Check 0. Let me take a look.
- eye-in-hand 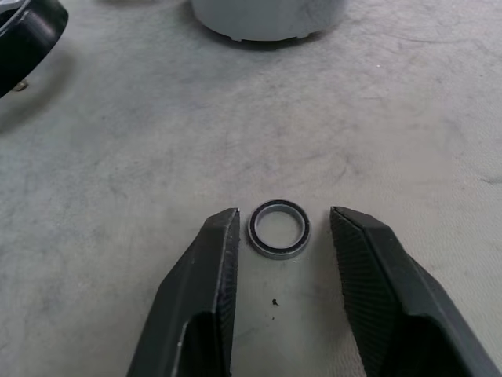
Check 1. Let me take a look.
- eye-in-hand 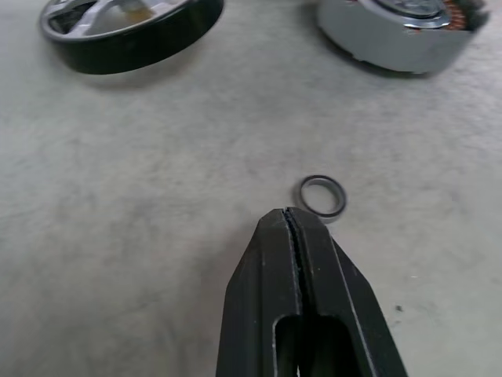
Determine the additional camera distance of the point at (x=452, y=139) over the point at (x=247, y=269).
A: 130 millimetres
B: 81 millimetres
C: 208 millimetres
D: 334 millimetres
B: 81 millimetres
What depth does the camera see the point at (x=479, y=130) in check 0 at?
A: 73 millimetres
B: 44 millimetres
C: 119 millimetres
C: 119 millimetres
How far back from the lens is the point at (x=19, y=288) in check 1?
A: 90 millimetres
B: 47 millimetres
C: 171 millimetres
A: 90 millimetres
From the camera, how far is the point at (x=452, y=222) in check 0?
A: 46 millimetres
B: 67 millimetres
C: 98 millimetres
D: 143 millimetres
C: 98 millimetres
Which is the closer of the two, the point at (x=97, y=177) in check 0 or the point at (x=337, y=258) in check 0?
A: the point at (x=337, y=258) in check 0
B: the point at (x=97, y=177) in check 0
A: the point at (x=337, y=258) in check 0
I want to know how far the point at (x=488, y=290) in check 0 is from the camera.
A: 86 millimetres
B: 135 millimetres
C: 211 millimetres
A: 86 millimetres
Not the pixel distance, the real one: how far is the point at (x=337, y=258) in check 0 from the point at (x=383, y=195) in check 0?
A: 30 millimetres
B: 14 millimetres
A: 30 millimetres
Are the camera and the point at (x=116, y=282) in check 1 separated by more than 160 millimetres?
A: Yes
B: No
B: No
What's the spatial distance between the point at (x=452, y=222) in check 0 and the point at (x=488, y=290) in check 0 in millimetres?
22 millimetres
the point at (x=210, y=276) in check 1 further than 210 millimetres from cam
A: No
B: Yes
A: No
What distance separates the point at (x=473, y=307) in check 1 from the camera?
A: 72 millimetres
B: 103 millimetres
B: 103 millimetres
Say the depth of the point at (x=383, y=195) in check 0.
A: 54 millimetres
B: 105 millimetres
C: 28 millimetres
B: 105 millimetres
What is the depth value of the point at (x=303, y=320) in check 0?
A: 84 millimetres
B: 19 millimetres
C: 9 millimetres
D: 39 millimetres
A: 84 millimetres
